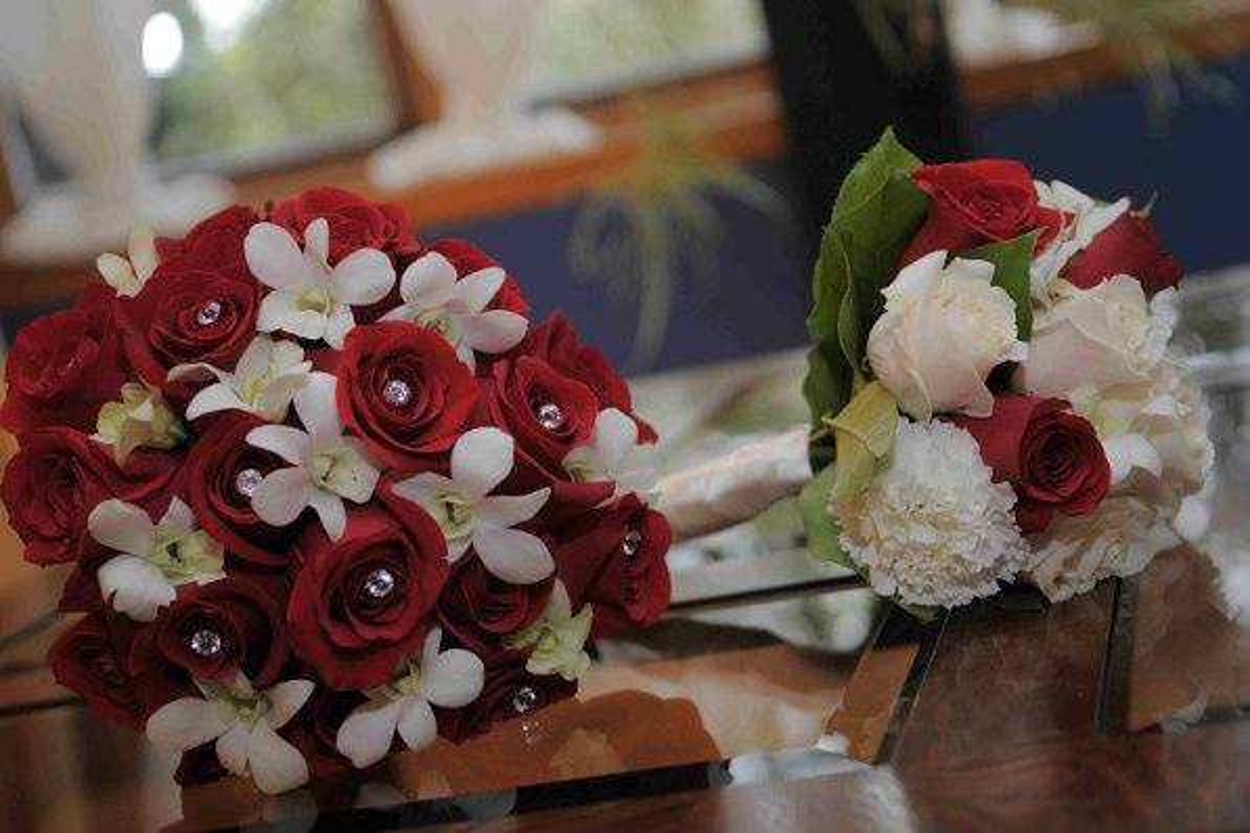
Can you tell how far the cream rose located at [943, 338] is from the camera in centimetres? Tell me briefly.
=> Looks like 97cm.
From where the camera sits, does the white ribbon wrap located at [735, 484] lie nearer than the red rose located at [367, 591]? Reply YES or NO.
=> NO
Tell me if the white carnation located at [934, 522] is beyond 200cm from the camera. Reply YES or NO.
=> NO
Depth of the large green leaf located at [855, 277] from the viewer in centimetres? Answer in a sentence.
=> It's about 101cm away.
